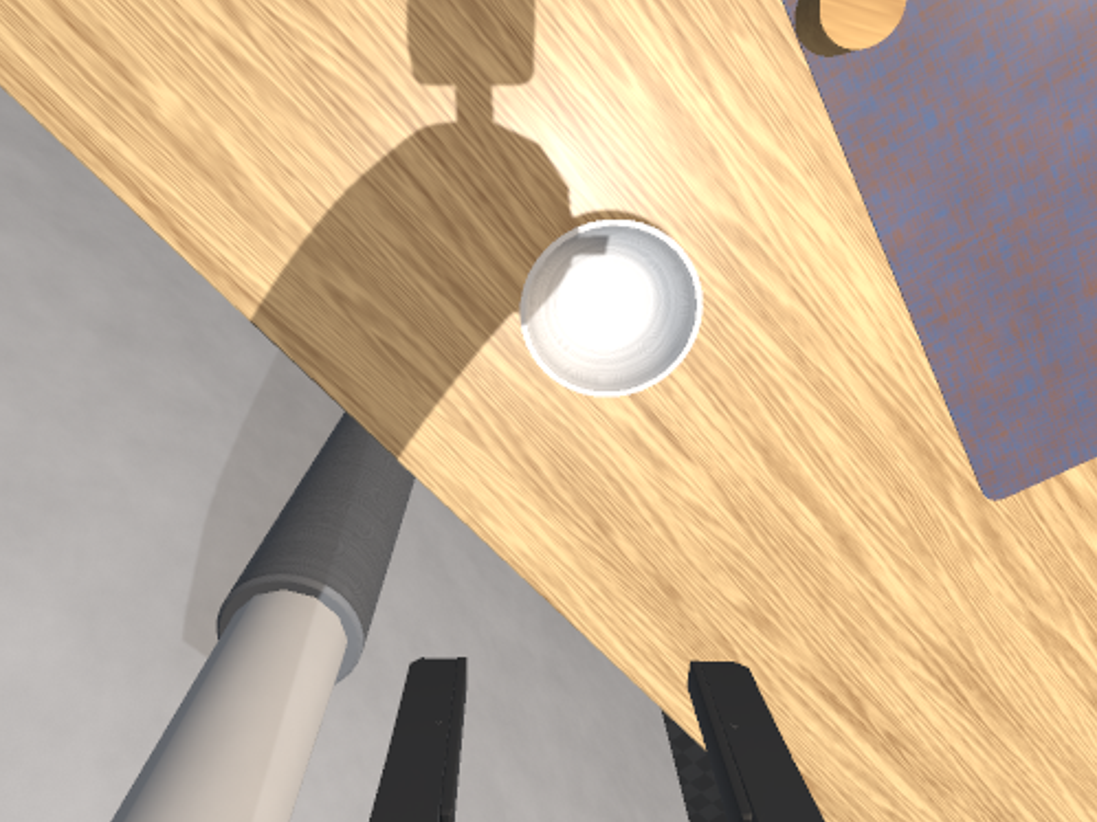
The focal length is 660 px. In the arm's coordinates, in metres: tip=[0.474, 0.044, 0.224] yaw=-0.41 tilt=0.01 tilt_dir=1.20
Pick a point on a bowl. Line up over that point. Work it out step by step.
Bowl: pixel (612, 308)
Spot straight below the gripper: (535, 295)
Offset right in the image ~ 0.041 m
Offset up in the image ~ -0.009 m
Image right, in the arm's axes = (cos(yaw), sin(yaw)) = (cos(-0.41), sin(-0.41)) = (0.917, -0.399)
Image up, in the arm's axes = (-sin(yaw), cos(yaw)) = (0.399, 0.917)
Move = offset right * image right + offset up * image up = 0.041 * (0.917, -0.399) + (-0.009) * (0.399, 0.917) = (0.034, -0.025) m
New position = tip + move = (0.474, 0.044) + (0.034, -0.025) = (0.508, 0.019) m
Distance to move = sqrt(0.034**2 + (-0.025)**2) = 0.042 m
Lined up before the move (within 0.02 m)? 0.042 >= 0.02, so no
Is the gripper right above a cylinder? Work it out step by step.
Cylinder: pixel (851, 5)
Spot straight below the gripper: (535, 295)
Offset right in the image ~ 0.131 m
Offset up in the image ~ 0.129 m
Image right, in the arm's axes = (cos(yaw), sin(yaw)) = (cos(-0.41), sin(-0.41)) = (0.917, -0.399)
Image up, in the arm's axes = (-sin(yaw), cos(yaw)) = (0.399, 0.917)
Move = offset right * image right + offset up * image up = 0.131 * (0.917, -0.399) + 0.129 * (0.399, 0.917) = (0.172, 0.066) m
New position = tip + move = (0.474, 0.044) + (0.172, 0.066) = (0.646, 0.110) m
Distance to move = sqrt(0.172**2 + 0.066**2) = 0.184 m
Lined up (within 0.02 m)? 0.184 >= 0.02, so no
